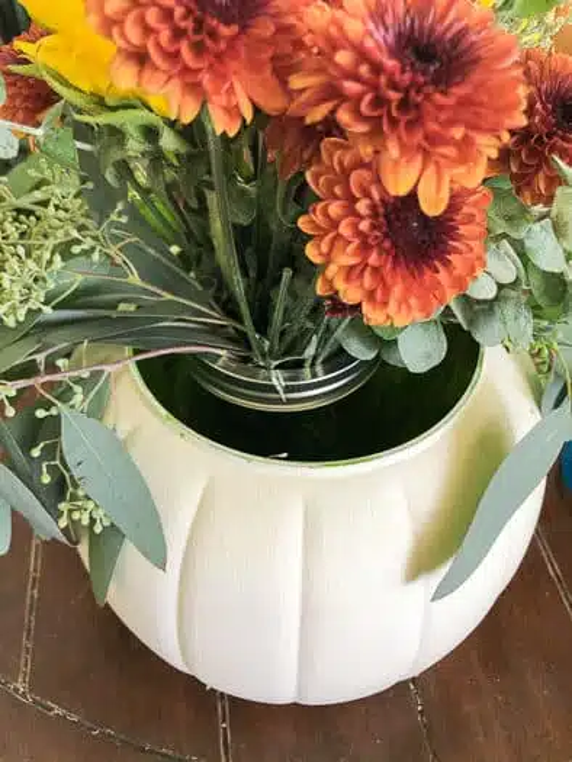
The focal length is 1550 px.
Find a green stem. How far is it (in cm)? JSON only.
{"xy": [227, 235], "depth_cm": 59.1}
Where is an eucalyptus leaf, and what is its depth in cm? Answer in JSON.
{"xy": [113, 482], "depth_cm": 64.0}
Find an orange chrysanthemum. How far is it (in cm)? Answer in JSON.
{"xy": [389, 240], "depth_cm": 52.8}
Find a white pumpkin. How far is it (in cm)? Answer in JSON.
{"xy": [317, 549], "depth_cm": 65.6}
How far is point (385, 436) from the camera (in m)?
0.726
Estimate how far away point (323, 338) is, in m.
0.661
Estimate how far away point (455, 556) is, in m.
0.669
